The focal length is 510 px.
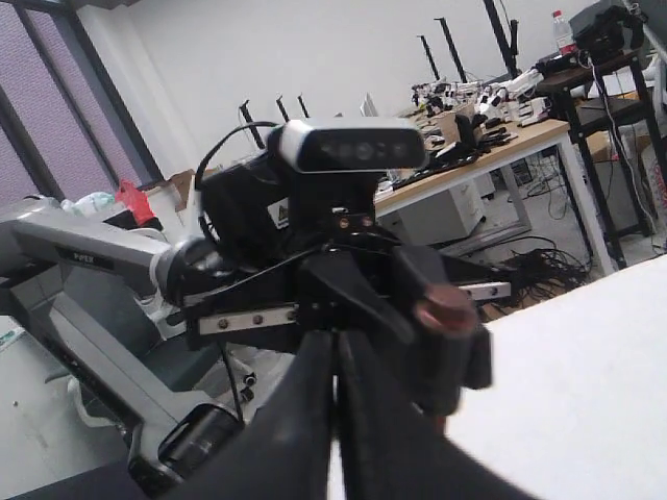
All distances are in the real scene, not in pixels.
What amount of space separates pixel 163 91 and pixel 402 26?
224.8cm

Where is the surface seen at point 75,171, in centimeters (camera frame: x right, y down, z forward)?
(-184.3, -39.1, 365.7)

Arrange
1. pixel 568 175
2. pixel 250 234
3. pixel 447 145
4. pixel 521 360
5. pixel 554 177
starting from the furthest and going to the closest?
pixel 554 177
pixel 447 145
pixel 568 175
pixel 521 360
pixel 250 234

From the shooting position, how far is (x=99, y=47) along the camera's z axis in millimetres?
4421

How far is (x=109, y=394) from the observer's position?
21.04 inches

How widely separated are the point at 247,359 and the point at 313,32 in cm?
288.0

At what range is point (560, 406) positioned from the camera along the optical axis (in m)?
0.55

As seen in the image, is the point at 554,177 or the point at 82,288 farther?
the point at 554,177

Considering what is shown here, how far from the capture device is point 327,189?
0.28 meters

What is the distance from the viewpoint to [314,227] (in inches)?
11.42

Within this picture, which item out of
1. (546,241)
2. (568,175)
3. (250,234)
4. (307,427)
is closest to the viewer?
(307,427)

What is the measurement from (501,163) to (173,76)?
379.3 cm

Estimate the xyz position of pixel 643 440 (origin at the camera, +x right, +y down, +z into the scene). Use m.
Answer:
(0.282, 0.195, 0.470)

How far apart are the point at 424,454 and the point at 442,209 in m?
3.14

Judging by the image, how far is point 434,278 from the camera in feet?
0.74

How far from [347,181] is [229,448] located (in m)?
0.21

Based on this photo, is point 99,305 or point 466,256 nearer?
point 99,305

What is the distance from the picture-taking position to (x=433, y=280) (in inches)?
8.83

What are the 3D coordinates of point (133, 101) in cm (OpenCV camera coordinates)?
(-180.8, -112.3, 462.3)

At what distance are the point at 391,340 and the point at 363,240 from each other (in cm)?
8.2

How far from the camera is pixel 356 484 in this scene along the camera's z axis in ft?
0.24

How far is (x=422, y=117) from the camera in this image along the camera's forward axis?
3.48 m
